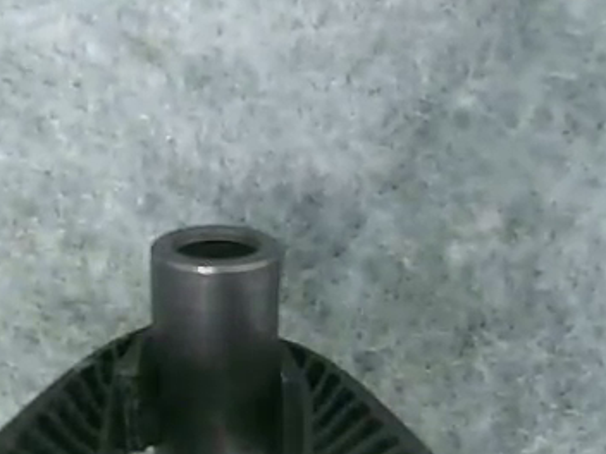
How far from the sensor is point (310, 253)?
14.1 centimetres

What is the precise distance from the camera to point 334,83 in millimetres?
143

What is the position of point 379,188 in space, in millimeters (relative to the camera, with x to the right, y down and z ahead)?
(14, -7, 144)

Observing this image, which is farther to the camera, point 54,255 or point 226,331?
point 54,255

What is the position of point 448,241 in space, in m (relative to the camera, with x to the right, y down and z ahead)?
(0.027, 0.003, 0.146)

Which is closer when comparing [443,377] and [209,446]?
[209,446]

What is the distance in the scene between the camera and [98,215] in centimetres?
13.3

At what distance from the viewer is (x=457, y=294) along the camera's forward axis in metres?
0.146

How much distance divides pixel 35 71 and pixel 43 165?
0.016 metres

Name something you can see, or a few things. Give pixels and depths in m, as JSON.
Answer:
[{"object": "dark cylindrical sleeve", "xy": [214, 303], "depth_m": 0.108}]

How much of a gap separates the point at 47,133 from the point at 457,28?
7.8 cm

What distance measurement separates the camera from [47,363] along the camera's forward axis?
12.9cm

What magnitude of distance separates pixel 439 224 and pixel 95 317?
0.065m

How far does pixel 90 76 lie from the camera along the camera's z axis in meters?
0.133

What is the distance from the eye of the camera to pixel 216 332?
10.9 centimetres

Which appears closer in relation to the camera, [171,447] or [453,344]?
[171,447]

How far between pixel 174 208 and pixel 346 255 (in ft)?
0.106

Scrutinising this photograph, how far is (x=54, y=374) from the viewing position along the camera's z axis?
0.130 m
